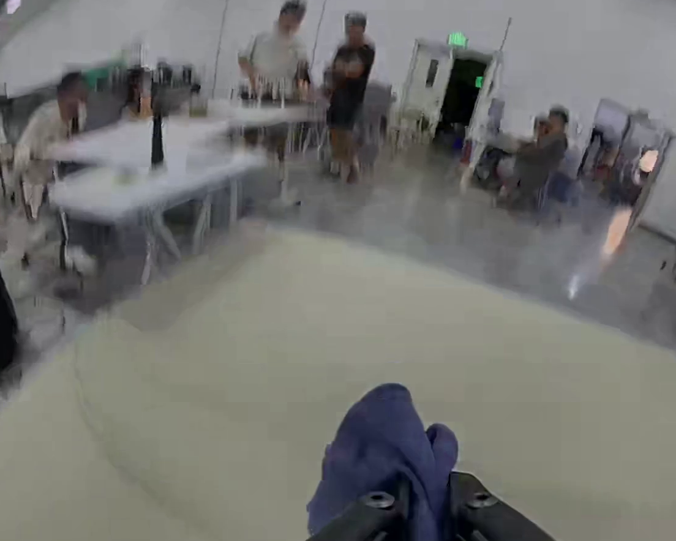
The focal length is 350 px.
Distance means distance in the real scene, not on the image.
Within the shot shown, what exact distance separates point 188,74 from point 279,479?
9585 millimetres

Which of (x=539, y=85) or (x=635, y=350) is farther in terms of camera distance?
(x=539, y=85)

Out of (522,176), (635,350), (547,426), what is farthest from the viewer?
(522,176)

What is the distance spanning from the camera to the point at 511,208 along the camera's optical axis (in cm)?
385.0

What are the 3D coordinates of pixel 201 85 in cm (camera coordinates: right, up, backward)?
(-349.5, 450.3, -758.1)

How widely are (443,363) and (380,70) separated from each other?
265.12 inches

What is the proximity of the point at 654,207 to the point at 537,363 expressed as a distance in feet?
23.313

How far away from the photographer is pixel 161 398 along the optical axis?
0.580m

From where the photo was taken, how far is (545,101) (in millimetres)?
5096

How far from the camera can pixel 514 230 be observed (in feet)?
10.325

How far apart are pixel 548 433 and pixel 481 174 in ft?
13.506

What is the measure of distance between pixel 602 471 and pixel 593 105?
6770mm

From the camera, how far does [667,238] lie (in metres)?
4.840

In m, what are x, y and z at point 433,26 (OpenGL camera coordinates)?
(1.419, 4.556, -5.329)

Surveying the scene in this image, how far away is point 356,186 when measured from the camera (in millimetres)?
3596

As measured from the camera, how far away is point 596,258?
295.2 cm

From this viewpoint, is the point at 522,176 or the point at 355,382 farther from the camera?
the point at 522,176

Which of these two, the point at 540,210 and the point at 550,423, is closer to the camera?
the point at 550,423

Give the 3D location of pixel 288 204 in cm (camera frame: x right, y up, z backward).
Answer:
(-39.9, 51.4, -272.6)

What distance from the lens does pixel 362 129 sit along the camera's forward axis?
12.824 ft

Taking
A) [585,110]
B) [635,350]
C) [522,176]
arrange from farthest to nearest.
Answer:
1. [585,110]
2. [522,176]
3. [635,350]

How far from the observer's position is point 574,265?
2.644 m

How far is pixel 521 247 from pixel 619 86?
15.872 feet
